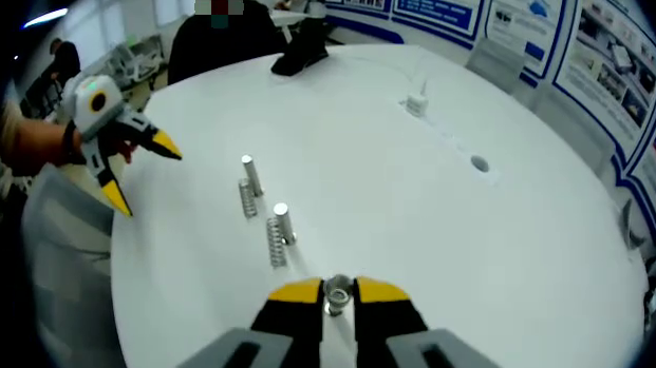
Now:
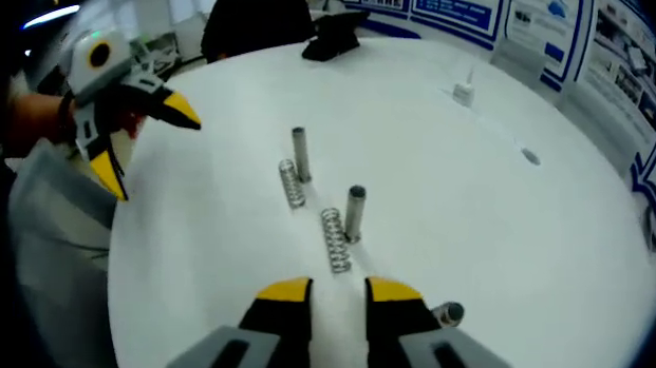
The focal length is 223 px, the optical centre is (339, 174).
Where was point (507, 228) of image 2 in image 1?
[435, 235]
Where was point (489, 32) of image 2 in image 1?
[469, 31]
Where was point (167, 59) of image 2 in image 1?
[151, 64]
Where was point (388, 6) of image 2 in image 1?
[369, 7]
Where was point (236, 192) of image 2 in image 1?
[207, 205]
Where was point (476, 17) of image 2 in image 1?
[457, 17]
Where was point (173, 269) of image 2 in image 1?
[163, 265]
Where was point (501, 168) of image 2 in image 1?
[441, 178]
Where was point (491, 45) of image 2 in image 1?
[471, 45]
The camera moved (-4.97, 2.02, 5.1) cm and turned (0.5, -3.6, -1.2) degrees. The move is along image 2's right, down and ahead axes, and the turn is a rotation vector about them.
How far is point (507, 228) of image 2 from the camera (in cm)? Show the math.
Same point in image 1: (435, 235)
Lens distortion: too large to triangulate
Depth by eye: about 17.9 cm
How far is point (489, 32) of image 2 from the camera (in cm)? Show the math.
Same point in image 1: (469, 31)
Lens distortion: too large to triangulate
Depth by eye: about 139.7 cm
